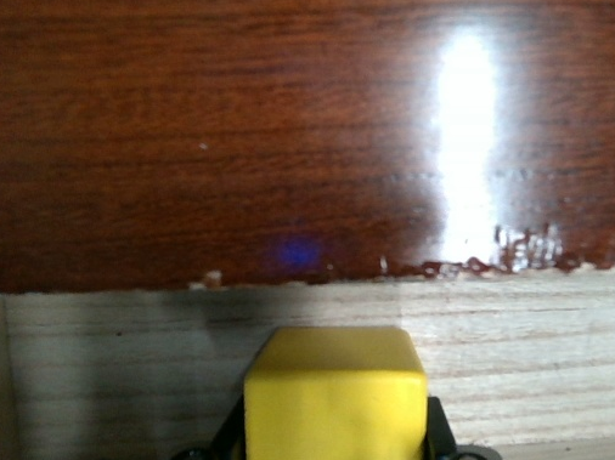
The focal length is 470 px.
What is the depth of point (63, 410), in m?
0.168
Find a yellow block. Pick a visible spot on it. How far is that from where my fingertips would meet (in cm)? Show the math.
Where the fingertips would meet: at (344, 421), depth ≈ 16.4 cm
Yellow block: at (336, 395), depth ≈ 12.7 cm
Forward = object depth - fingertip depth = 12.7 - 16.4 = -3.7 cm
Right of the fingertips ≈ 0.0 cm
Down from the fingertips ≈ -2.1 cm
Straight-line distance = √(forward² + right² + down²) = √((-3.7)² + 0.0² + (-2.1)²) = 4.3 cm
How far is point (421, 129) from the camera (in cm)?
8.6
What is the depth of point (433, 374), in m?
0.180
